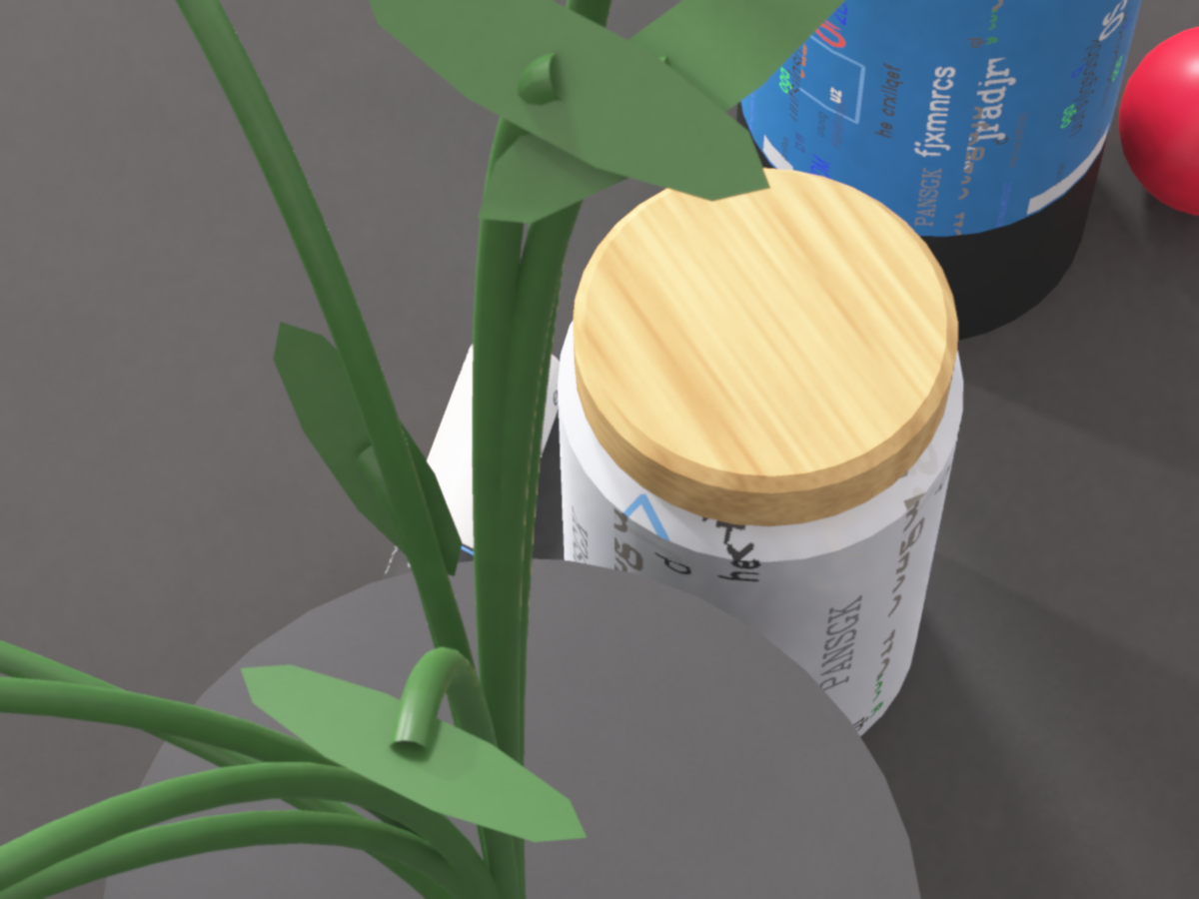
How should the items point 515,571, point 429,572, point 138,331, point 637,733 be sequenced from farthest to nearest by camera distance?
1. point 138,331
2. point 637,733
3. point 429,572
4. point 515,571

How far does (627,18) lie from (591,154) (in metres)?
0.404

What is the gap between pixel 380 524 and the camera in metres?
0.335

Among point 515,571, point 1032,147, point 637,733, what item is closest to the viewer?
point 515,571

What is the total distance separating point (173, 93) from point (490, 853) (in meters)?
0.289

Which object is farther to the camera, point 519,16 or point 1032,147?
point 1032,147

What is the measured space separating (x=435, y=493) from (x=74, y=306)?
0.919 ft

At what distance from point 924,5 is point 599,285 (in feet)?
0.271

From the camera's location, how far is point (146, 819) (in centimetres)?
28.4

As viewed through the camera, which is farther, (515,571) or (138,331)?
(138,331)

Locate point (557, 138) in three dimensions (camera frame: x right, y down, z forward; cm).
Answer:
(-0.4, -2.6, 23.6)

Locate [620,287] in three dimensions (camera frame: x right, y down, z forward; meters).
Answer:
(0.004, -0.027, 0.462)

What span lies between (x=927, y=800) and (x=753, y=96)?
0.141 m

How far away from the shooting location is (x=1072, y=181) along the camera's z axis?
558 mm

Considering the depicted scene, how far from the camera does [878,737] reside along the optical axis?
0.544 metres

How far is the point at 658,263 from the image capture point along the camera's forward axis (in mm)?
465

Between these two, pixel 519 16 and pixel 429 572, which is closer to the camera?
pixel 519 16

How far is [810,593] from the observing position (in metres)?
0.471

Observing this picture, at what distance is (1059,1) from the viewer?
0.497m

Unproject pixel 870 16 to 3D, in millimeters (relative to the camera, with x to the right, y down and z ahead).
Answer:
(48, -77, 502)

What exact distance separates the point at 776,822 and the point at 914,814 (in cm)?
12.2

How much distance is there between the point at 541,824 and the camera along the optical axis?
271 mm

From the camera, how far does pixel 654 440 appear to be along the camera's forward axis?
17.63 inches
